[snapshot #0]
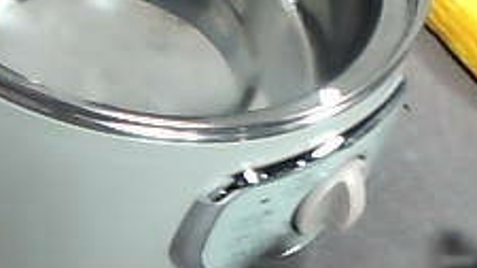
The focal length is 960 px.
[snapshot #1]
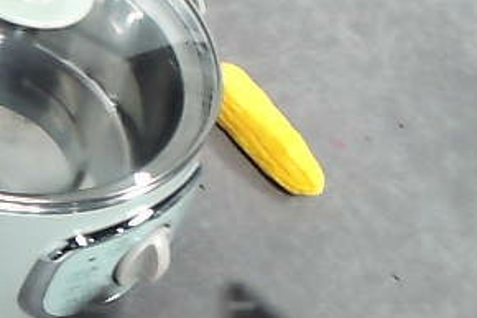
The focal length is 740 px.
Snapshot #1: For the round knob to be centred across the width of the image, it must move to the right.
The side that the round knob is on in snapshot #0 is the right.
